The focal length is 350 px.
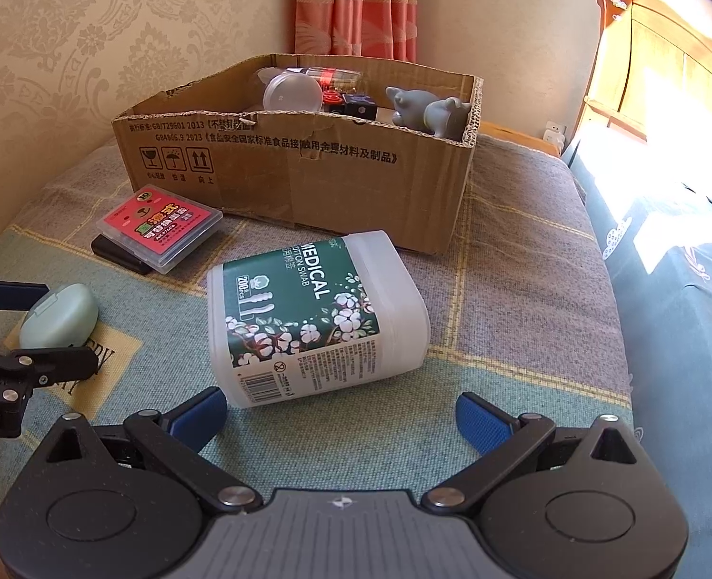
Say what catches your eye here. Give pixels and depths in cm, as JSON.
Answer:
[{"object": "white cotton swab box", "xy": [315, 319], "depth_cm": 12.8}]

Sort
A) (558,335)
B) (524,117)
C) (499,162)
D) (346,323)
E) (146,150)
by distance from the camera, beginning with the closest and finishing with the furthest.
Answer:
(346,323)
(558,335)
(146,150)
(499,162)
(524,117)

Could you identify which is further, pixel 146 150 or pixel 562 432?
pixel 146 150

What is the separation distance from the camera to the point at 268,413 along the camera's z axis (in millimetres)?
144

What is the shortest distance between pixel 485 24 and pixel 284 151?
1332 millimetres

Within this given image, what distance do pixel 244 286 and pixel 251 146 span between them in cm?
9.9

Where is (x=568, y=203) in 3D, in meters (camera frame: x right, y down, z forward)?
(0.205, -0.086, 0.291)

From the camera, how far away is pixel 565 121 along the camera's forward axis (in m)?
1.156

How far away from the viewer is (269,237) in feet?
0.741

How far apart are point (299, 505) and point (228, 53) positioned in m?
0.754

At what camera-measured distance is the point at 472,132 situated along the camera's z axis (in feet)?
0.578

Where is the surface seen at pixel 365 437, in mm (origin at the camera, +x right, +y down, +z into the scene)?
(4, 62, 140)

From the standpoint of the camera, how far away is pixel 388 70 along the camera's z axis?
13.62 inches

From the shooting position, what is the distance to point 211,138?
7.57 inches

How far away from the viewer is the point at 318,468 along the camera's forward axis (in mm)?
130

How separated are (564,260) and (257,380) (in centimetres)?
22.3

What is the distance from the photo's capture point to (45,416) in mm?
125

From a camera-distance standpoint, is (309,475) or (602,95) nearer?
(309,475)
